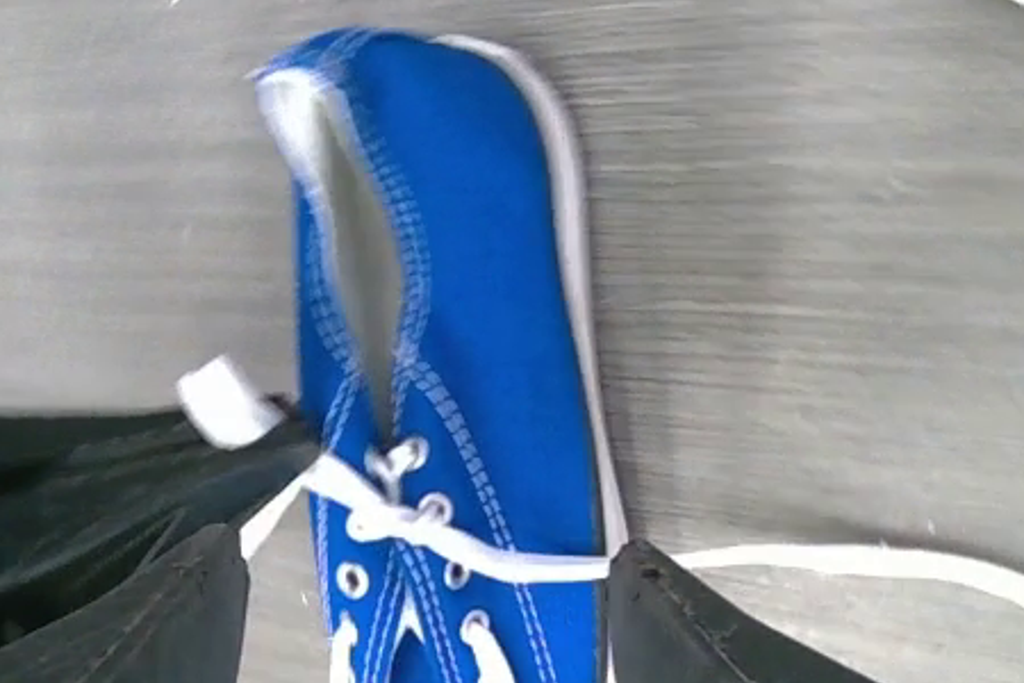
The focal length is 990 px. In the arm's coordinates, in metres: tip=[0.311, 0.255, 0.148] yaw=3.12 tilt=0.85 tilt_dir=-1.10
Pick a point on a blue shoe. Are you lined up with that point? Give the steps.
Blue shoe: at (419, 126)
Spot straight below the gripper: (666, 446)
Gap right in the picture ≈ -0.045 m
Gap up in the picture ≈ 0.077 m
Picture right, in the arm's axes = (cos(yaw), sin(yaw)) = (cos(3.12), sin(3.12)) = (-1.000, 0.022)
Picture up, in the arm's axes = (-sin(yaw), cos(yaw)) = (-0.022, -1.000)
Move = gap right × picture right + gap up × picture up = -0.045 × (-1.000, 0.022) + 0.077 × (-0.022, -1.000) = (0.043, -0.078) m
Goal = tip + move = (0.311, 0.255) + (0.043, -0.078) = (0.354, 0.177) m
Distance to move = √(0.043² + (-0.078)²) = 0.089 m
Lined up (within 0.02 m)? 0.089 ≥ 0.02, so no
